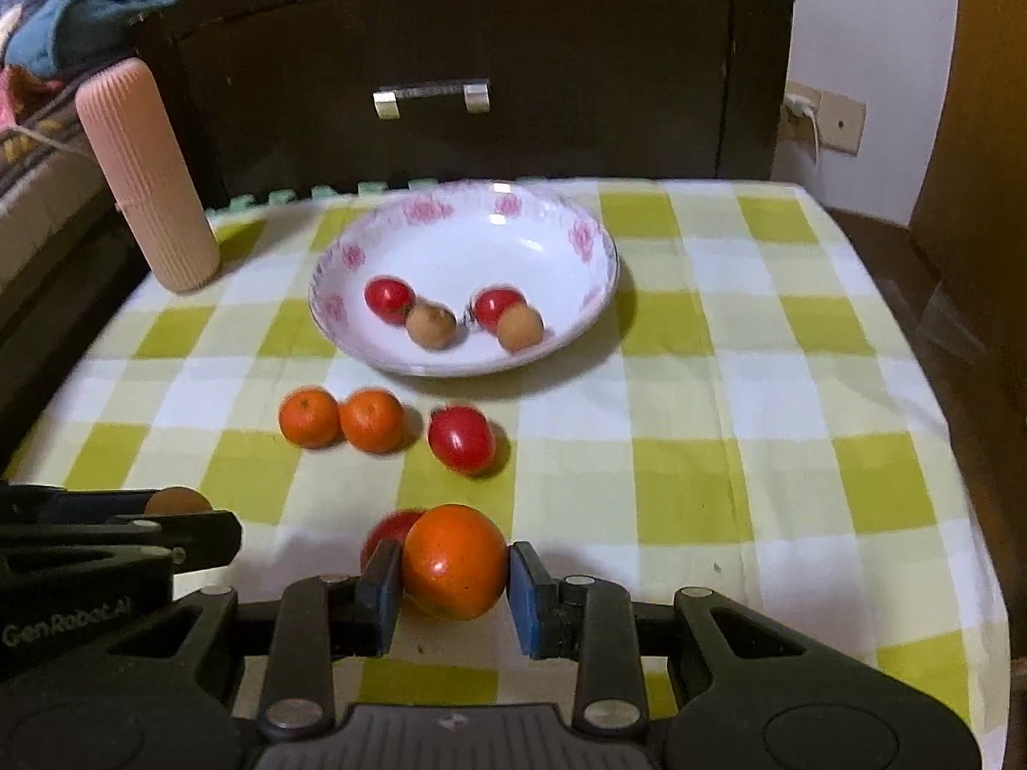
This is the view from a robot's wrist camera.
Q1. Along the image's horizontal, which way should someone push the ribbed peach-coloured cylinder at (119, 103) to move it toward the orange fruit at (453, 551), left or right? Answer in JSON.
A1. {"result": "right"}

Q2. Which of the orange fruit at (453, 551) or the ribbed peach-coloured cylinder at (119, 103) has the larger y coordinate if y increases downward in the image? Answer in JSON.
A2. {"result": "the orange fruit"}

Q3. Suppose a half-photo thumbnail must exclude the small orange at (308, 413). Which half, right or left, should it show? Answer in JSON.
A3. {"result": "right"}

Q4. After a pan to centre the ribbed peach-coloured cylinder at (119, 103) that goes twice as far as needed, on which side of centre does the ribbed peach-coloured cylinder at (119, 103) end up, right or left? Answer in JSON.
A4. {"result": "right"}

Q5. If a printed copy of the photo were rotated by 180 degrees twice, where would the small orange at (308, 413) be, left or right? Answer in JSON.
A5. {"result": "left"}

